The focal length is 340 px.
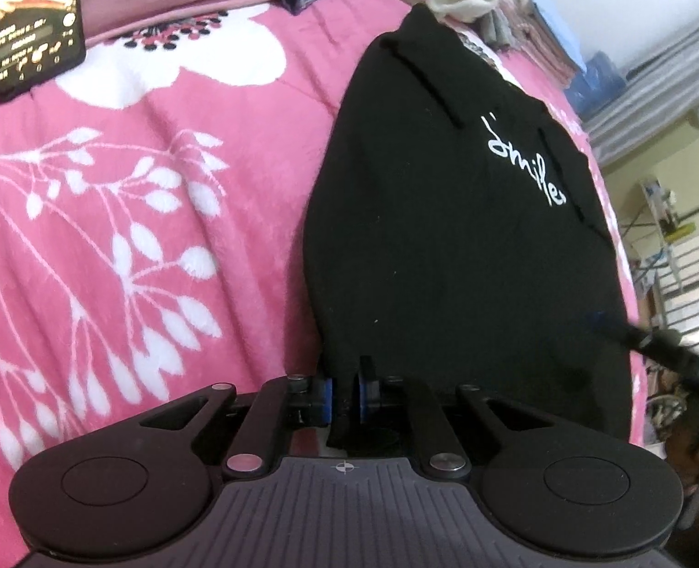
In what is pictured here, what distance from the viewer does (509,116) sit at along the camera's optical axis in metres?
0.391

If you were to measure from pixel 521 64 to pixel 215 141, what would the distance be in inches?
28.92

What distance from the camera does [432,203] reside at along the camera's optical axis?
0.230 meters

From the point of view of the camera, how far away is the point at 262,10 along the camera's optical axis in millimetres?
228

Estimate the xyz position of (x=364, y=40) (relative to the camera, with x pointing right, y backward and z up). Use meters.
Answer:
(0.015, -0.274, 0.238)

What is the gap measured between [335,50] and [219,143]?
0.528 feet

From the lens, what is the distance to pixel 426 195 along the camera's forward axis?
22.9cm

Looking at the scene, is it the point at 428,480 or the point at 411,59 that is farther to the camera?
the point at 411,59

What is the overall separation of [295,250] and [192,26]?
8.19 inches

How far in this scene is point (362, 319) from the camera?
167mm

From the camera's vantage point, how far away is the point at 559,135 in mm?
462

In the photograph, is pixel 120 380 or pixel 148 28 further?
pixel 148 28

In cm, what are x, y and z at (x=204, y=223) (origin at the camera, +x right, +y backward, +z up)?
(-6.7, -14.7, 2.8)

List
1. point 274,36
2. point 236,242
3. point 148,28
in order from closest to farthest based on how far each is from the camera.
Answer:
point 236,242, point 148,28, point 274,36

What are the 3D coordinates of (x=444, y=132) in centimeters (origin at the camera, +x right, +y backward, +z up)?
(8.6, -27.8, 13.6)

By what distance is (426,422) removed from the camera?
0.078m

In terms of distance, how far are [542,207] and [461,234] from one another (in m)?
0.178

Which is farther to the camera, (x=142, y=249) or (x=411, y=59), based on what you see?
(x=411, y=59)

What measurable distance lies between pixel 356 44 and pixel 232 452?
1.090 ft

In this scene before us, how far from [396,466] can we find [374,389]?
4.8 cm

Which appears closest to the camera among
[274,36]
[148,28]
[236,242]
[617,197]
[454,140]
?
[236,242]

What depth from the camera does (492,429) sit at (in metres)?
0.070

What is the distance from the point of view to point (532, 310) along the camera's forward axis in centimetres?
25.4
